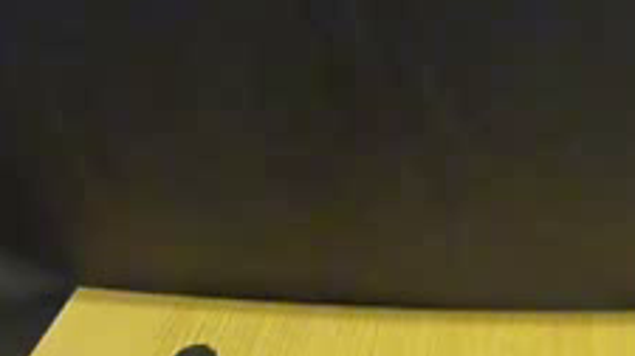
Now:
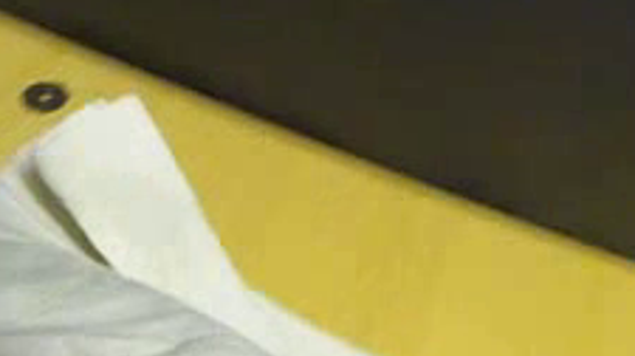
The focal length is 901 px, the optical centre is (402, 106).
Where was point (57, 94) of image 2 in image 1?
[205, 355]
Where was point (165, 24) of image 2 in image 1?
[279, 254]
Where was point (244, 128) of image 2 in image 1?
[396, 325]
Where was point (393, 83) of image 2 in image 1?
[536, 235]
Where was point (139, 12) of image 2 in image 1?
[250, 251]
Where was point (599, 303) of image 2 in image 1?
out of view
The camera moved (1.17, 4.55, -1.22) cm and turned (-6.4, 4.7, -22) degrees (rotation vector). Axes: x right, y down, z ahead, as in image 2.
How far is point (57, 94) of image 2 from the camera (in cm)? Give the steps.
In image 1: (205, 355)
Lens distortion: too large to triangulate
Depth ~ 45.1 cm
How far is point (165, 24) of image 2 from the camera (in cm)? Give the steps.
In image 1: (279, 254)
Lens distortion: too large to triangulate
Depth ~ 43.8 cm
